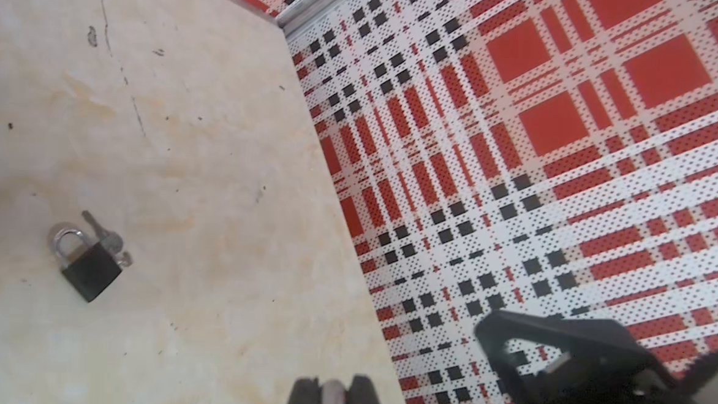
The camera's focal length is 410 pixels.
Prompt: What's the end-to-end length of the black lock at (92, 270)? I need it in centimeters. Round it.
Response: About 5 cm.

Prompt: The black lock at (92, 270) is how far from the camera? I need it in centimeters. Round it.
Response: It's 30 cm away.

